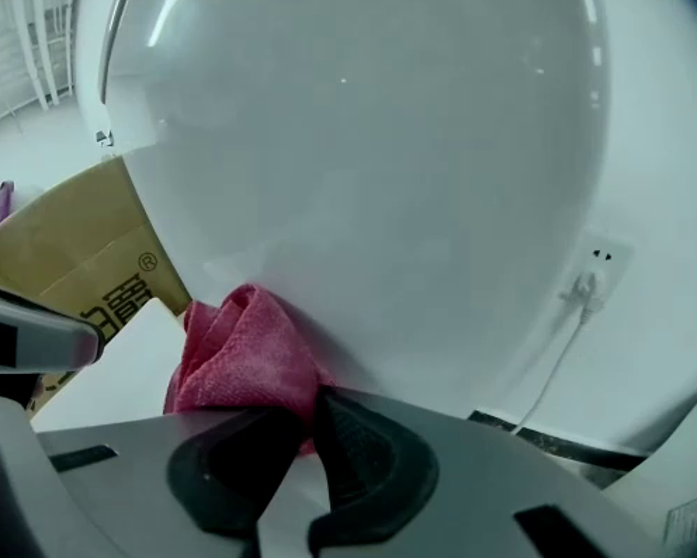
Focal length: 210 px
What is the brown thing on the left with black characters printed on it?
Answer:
It is a cardboard box.
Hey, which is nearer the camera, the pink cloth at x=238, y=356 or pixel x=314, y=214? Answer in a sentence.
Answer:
Pixel x=314, y=214 is nearer the lens.
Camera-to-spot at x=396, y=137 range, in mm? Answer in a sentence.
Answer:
Its depth is about 38 mm.
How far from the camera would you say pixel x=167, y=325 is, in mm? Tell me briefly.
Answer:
Looks like 178 mm.
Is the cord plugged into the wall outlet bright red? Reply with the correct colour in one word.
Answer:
White
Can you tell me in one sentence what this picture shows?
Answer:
A gripper with black fingers holds a pink cloth against a large, glossy white surface, with a cardboard box on the left and a plugged-in wall outlet on the right.
